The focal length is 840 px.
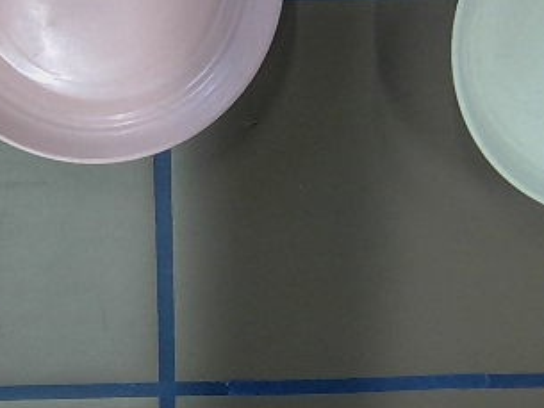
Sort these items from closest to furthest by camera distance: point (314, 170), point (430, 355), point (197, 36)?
point (197, 36) < point (314, 170) < point (430, 355)

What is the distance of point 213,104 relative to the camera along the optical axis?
454 millimetres

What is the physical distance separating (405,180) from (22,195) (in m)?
0.23

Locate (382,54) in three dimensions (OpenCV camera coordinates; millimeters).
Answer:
(62, -84, 474)

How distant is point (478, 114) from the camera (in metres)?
0.47

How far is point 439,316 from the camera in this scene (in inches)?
20.90

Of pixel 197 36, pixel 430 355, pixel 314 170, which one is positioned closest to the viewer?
pixel 197 36

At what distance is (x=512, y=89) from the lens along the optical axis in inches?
18.68

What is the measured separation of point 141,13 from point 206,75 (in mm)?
50

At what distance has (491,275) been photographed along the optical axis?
52.5 cm

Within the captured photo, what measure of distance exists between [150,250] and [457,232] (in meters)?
0.18

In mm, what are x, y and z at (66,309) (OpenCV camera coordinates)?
(-126, 65, 508)

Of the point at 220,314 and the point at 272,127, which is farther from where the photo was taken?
the point at 220,314

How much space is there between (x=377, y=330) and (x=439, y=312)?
1.56 inches

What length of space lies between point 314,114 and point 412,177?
0.07 m

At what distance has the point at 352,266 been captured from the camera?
51.5 centimetres

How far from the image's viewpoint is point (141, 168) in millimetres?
485

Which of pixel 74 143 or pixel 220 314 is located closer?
pixel 74 143

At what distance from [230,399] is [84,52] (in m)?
0.24

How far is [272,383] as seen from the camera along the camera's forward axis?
0.54 m

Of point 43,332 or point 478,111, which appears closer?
point 478,111

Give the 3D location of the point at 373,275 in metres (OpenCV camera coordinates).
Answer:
(0.061, 0.043, 0.518)

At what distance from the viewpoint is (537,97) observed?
0.48 meters
